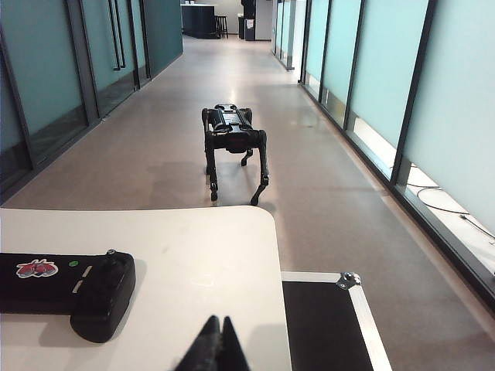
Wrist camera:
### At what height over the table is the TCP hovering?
22.2 cm

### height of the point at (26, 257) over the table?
2.8 cm

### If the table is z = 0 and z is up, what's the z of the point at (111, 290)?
3.9 cm

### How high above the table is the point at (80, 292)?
3.5 cm

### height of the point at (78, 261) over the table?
2.8 cm

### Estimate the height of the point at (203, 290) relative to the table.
0.0 cm

